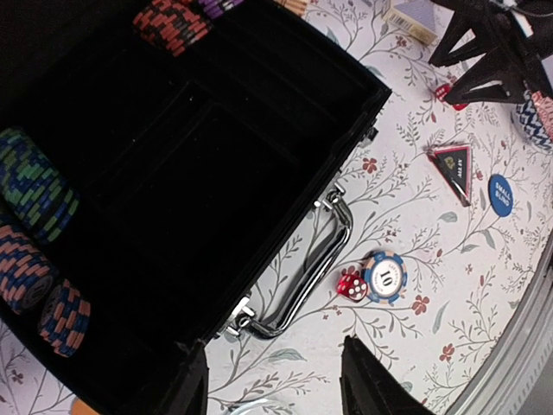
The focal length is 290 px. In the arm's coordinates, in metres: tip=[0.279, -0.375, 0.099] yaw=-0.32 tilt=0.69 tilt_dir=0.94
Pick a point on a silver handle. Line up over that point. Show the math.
Silver handle: pixel (268, 328)
Where the gripper would land: (245, 319)
Error right in the picture ≈ 0.015 m
Error up in the picture ≈ -0.008 m
Picture right, in the arm's axes = (cos(yaw), sin(yaw)) = (cos(-0.32), sin(-0.32)) = (0.949, -0.315)
Picture up, in the arm's axes = (-sin(yaw), cos(yaw)) = (0.315, 0.949)
Move = error right × picture right + error up × picture up = 0.015 × (0.949, -0.315) + (-0.008) × (0.315, 0.949) = (0.012, -0.012) m
New position = tip + move = (0.279, -0.375) + (0.012, -0.012) = (0.291, -0.387) m
Distance to move = √(0.012² + (-0.012)²) = 0.017 m
Lined up before moving (within 0.02 m)? 0.017 < 0.02, so yes
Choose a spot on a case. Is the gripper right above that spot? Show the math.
Case: pixel (199, 155)
Where the gripper would land: (245, 319)
Error right in the picture ≈ -0.029 m
Error up in the picture ≈ 0.101 m
Picture right, in the arm's axes = (cos(yaw), sin(yaw)) = (cos(-0.32), sin(-0.32)) = (0.949, -0.315)
Picture up, in the arm's axes = (-sin(yaw), cos(yaw)) = (0.315, 0.949)
Move = error right × picture right + error up × picture up = -0.029 × (0.949, -0.315) + 0.101 × (0.315, 0.949) = (0.004, 0.105) m
New position = tip + move = (0.279, -0.375) + (0.004, 0.105) = (0.283, -0.270) m
Distance to move = √(0.004² + 0.105²) = 0.105 m
Lined up (within 0.02 m)? 0.105 ≥ 0.02, so no
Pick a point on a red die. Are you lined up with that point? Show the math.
Red die: pixel (352, 285)
Where the gripper would land: (245, 319)
Error right in the picture ≈ 0.071 m
Error up in the picture ≈ 0.016 m
Picture right, in the arm's axes = (cos(yaw), sin(yaw)) = (cos(-0.32), sin(-0.32)) = (0.949, -0.315)
Picture up, in the arm's axes = (-sin(yaw), cos(yaw)) = (0.315, 0.949)
Move = error right × picture right + error up × picture up = 0.071 × (0.949, -0.315) + 0.016 × (0.315, 0.949) = (0.072, -0.007) m
New position = tip + move = (0.279, -0.375) + (0.072, -0.007) = (0.351, -0.382) m
Distance to move = √(0.072² + (-0.007)²) = 0.072 m
Lined up (within 0.02 m)? 0.072 ≥ 0.02, so no
